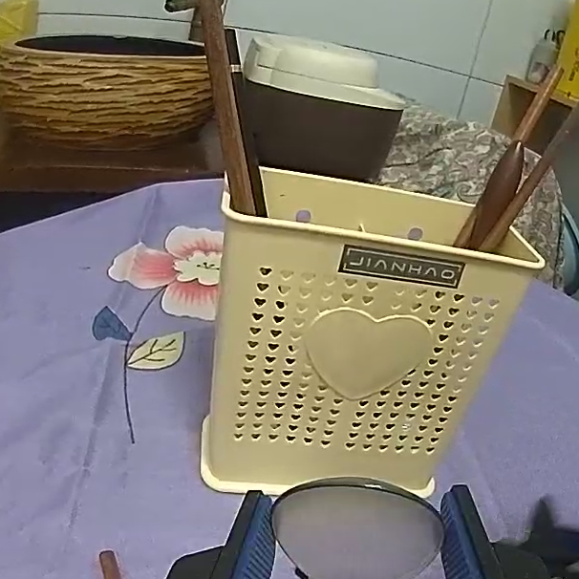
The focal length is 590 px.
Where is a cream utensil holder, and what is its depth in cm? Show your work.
Location: (361, 323)
Edge pixels: (216, 327), (495, 351)
Size in pixels = √((495 − 216)² + (351 − 327)²) = 280 px
Physical size ≈ 13.0 cm
Distance = focal length × physical size / size in pixels = 590 × 13.0 / 280 = 27.4 cm
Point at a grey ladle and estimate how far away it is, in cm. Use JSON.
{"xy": [357, 553], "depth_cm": 12.2}
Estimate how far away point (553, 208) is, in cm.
99.7
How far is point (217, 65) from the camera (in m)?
0.234
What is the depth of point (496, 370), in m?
0.471
